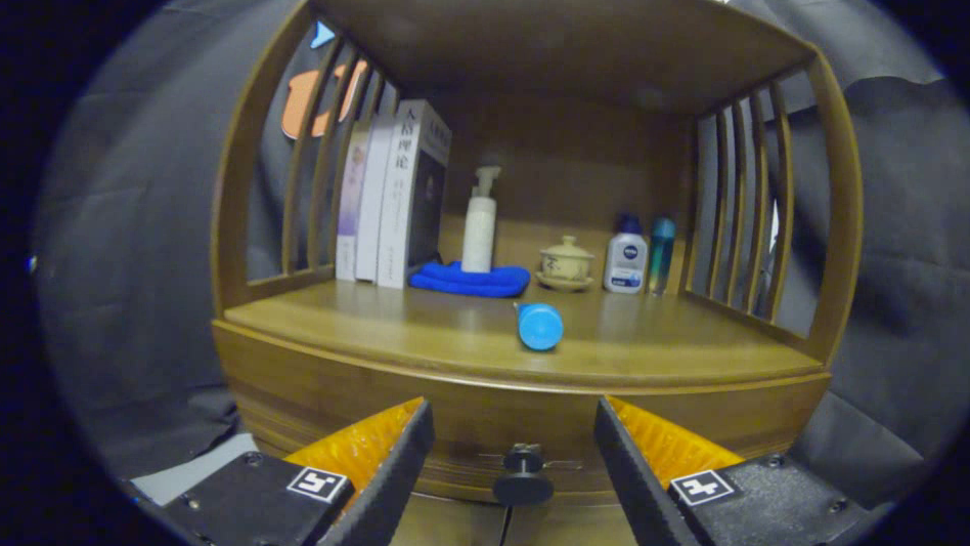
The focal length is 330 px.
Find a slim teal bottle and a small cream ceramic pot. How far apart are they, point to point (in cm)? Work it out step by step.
Slim teal bottle: pixel (662, 229), depth ~ 50.1 cm
Small cream ceramic pot: pixel (567, 262), depth ~ 45.5 cm
Difference across the image ~ 17.8 cm
Depth difference = 50.1 - 45.5 = 4.6 cm
Total distance = sqrt(difference across the image**2 + depth difference**2) = sqrt(17.8**2 + 4.6**2) = 18.4 cm
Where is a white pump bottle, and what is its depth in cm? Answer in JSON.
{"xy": [480, 219], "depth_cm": 47.5}
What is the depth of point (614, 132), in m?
0.497
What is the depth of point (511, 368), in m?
0.194
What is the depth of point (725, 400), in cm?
18.3
